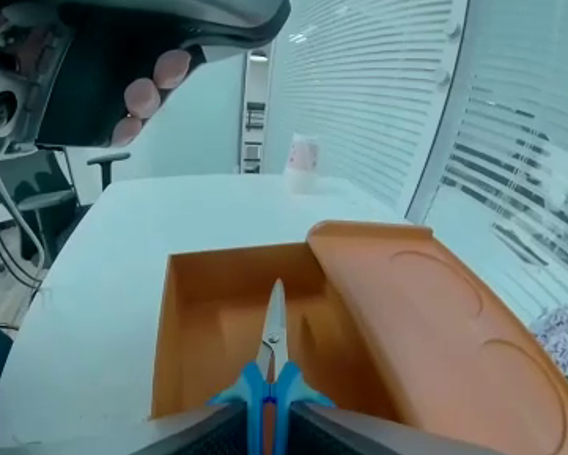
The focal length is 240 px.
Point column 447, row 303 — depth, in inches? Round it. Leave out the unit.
6

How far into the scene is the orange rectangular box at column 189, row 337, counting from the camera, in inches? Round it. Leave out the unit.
6

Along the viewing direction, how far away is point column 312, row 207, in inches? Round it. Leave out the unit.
17

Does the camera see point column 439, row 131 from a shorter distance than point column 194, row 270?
no

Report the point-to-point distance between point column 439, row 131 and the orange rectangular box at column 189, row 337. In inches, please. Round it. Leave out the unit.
20

